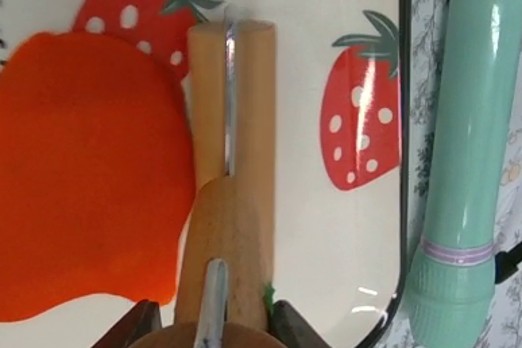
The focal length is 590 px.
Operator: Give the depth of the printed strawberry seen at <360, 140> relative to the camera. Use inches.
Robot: 10.8
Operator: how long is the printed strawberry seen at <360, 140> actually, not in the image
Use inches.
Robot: 2.9
